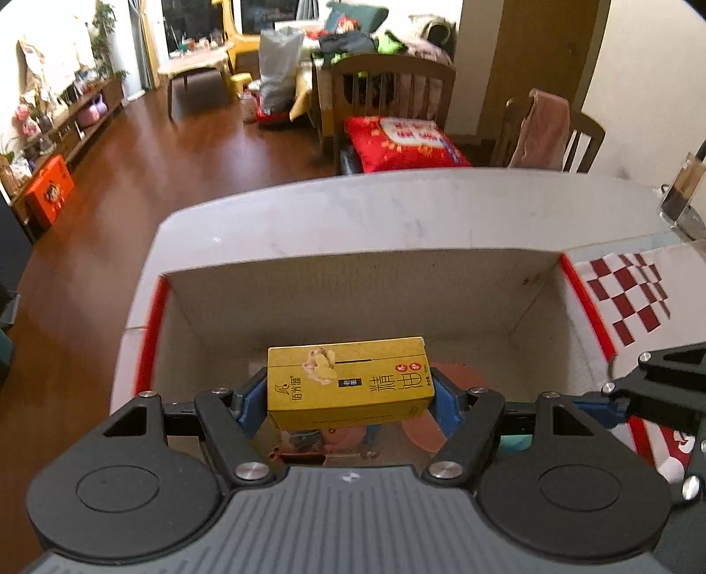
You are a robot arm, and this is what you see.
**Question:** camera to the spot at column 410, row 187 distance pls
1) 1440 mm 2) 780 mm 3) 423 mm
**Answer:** 3

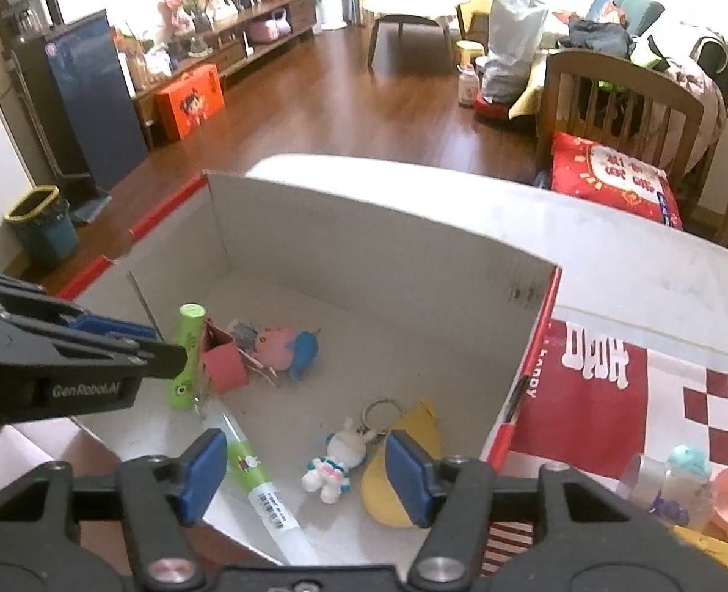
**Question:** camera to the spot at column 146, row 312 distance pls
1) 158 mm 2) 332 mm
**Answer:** 2

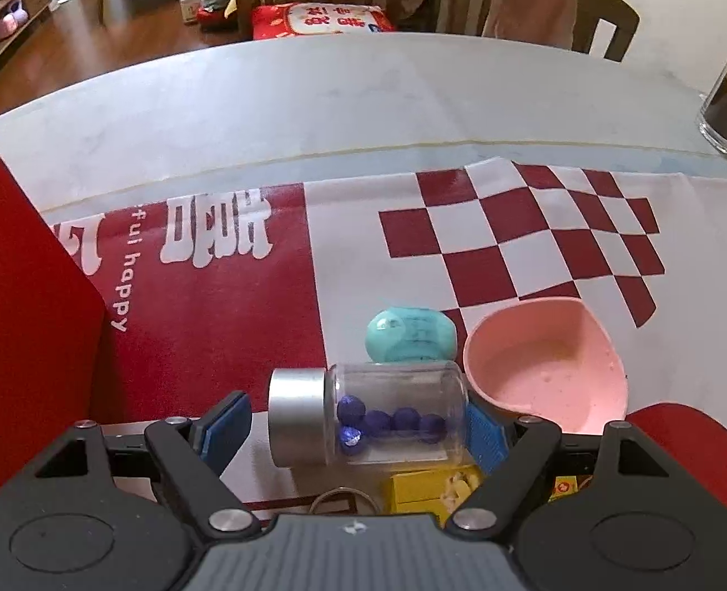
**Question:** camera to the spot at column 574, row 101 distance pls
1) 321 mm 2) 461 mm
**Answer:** 1

